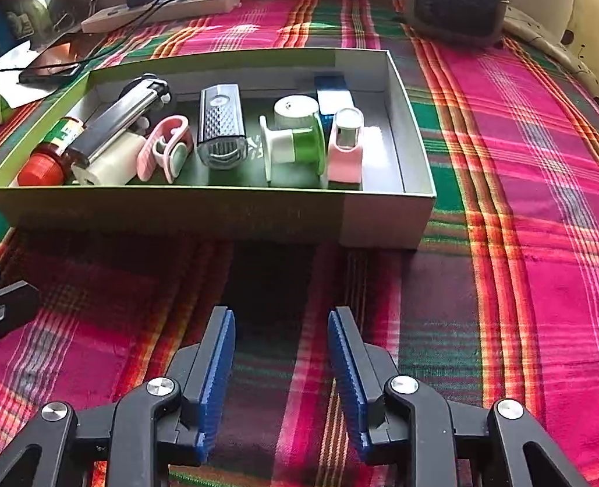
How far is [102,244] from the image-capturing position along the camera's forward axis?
0.166 metres

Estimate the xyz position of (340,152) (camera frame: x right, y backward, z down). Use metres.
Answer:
(0.020, -0.171, -0.044)

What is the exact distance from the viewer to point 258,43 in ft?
1.040

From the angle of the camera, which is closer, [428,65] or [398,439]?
[398,439]

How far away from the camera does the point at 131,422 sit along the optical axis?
0.064 m

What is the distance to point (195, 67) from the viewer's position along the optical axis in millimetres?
234

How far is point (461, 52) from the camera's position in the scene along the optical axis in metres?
0.316

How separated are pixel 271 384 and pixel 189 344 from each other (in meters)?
0.037

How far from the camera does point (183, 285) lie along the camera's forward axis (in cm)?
15.2

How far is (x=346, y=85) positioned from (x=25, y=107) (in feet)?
1.095

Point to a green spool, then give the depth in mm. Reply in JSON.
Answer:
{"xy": [300, 141], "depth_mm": 171}

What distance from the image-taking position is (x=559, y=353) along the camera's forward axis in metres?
0.123

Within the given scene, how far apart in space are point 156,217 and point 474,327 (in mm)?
147

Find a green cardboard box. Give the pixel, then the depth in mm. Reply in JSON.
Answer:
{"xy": [187, 210], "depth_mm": 148}

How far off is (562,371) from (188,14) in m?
0.541

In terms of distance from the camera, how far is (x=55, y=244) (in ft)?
0.546

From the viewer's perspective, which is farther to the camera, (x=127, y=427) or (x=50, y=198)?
(x=50, y=198)

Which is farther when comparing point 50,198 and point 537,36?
point 537,36

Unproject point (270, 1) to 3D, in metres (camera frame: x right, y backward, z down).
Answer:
(-0.038, -0.438, -0.354)

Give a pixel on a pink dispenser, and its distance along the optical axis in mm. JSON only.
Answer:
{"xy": [346, 149], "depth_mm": 176}
